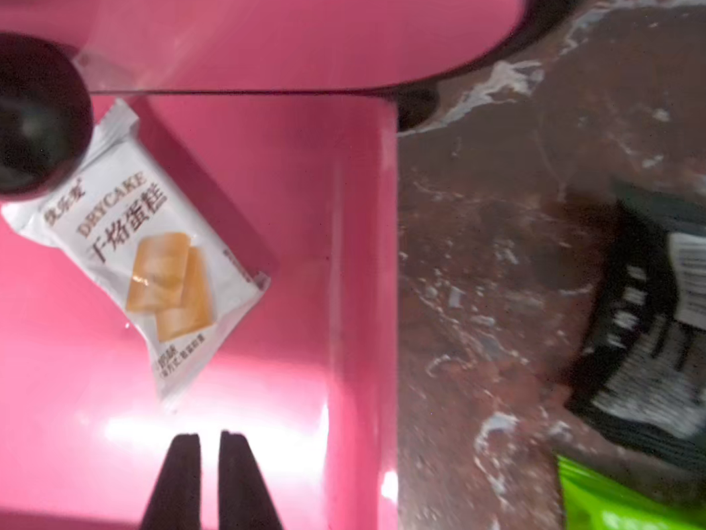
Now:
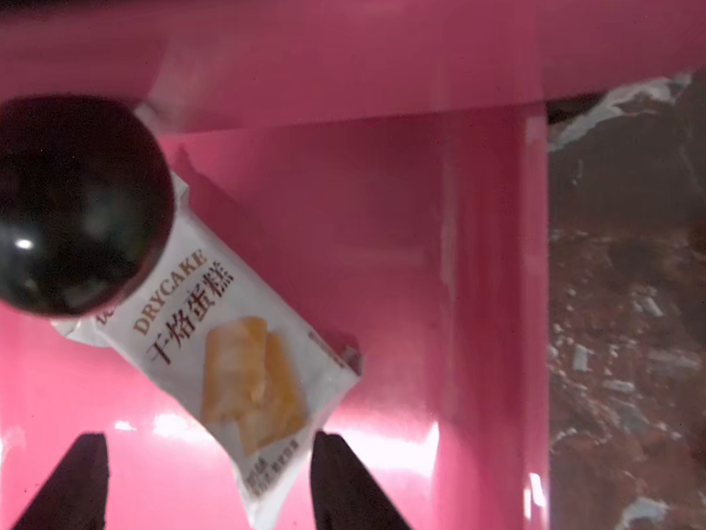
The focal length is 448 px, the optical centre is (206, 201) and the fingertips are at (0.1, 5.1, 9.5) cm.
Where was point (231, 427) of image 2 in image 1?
[150, 318]
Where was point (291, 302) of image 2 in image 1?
[214, 232]
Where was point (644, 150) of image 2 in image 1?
[507, 131]
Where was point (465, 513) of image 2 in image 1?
[346, 413]
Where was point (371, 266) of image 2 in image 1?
[281, 206]
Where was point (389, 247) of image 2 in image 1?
[296, 193]
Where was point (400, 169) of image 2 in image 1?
[308, 134]
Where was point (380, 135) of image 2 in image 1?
[295, 104]
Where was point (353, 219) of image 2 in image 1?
[269, 168]
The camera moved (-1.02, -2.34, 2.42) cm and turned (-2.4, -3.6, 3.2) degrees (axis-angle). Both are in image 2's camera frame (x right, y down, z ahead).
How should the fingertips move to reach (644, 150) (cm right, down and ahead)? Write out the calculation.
Match in image 1: (507, 131)
Lens distortion: small
With the camera's turn undone = (507, 131) rotated by (2.4, 3.6, -3.2) degrees = (547, 89)
Parallax in x = 547 - 644 = -97 px
Pixels from centre = 547 - 206 = 341 px
Depth = (focal length · move right - pixels from centre · move ahead) / parallax = (448 · (-1.02) - 341 · 2.42) / (-97) = (-456.96 - 825.22) / (-97) = -1282.18 / (-97) = 13.2 cm
Right of the camera = (x - centre x) · depth / focal length = (644 - 206) · 13.2 / 448 = 12.9 cm
Down from the camera = (y - centre y) · depth / focal length = (150 - 201) · 13.2 / 448 = -1.5 cm
From the fingertips = (right, down, depth) - fingertips = (12.9, -1.5, 13.2) - (0.1, 5.1, 9.5) = (12.8, -6.6, 3.7) cm
If I closed now, would that point be between the fingertips? no
